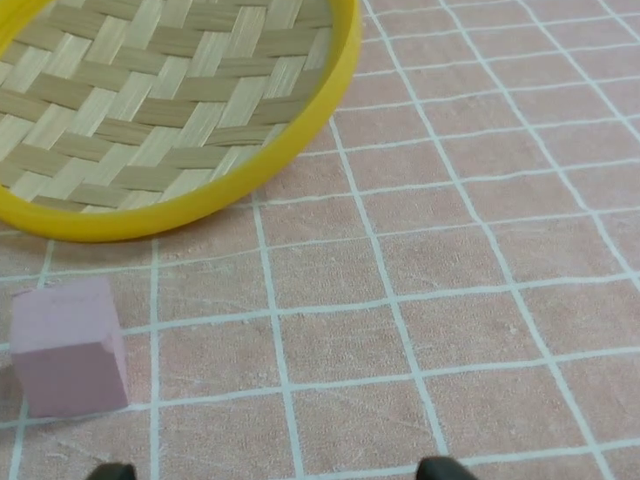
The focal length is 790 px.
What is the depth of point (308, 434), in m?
0.274
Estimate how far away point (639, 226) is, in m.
0.345
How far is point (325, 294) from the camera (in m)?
0.326
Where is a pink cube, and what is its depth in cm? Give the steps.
Position in the image: (67, 349)
Opposite edges: (53, 286), (82, 416)
Size in pixels = sqrt((82 - 53)**2 + (416 - 286)**2) = 133 px
Actual size ~ 4.9 cm
Distance from the camera = focal length * actual size / size in pixels = 790 * 4.9 / 133 = 29.1 cm
